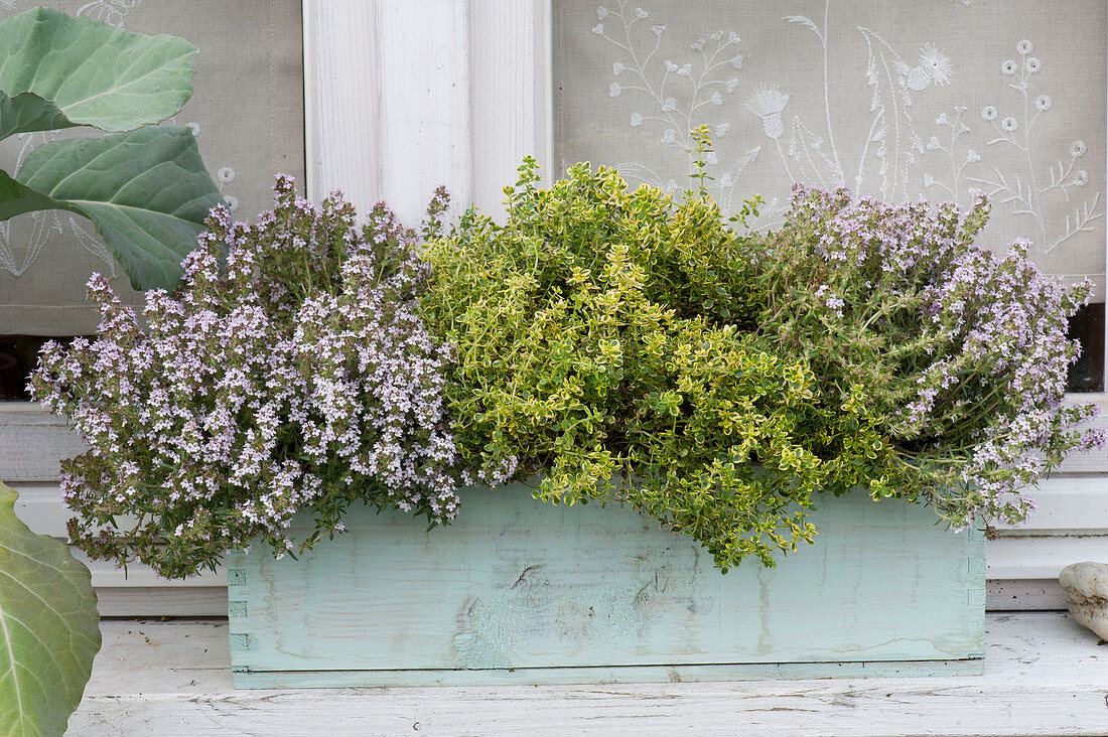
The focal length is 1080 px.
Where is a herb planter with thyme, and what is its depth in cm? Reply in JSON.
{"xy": [594, 426], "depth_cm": 66.6}
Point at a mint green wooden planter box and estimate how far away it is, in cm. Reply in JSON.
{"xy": [604, 603], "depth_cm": 70.6}
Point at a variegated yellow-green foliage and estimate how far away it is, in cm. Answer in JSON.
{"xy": [630, 361], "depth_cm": 66.1}
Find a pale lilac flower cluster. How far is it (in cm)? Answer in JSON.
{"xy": [258, 393], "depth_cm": 66.1}
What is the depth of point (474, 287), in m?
0.697
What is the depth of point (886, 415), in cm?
65.8
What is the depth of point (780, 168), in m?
0.914
